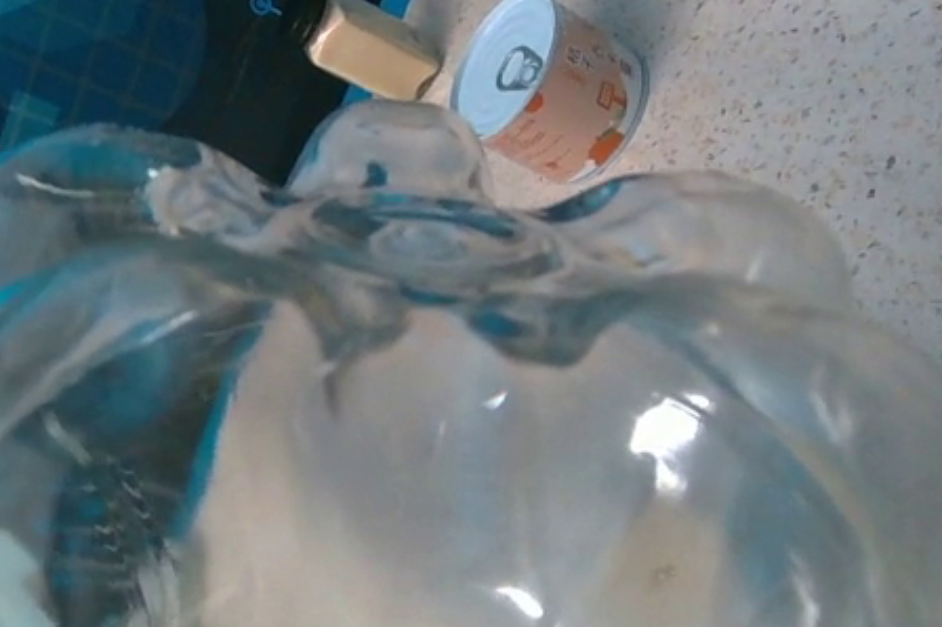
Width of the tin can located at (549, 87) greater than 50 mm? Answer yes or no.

Yes.

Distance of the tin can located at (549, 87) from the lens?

0.368 m.

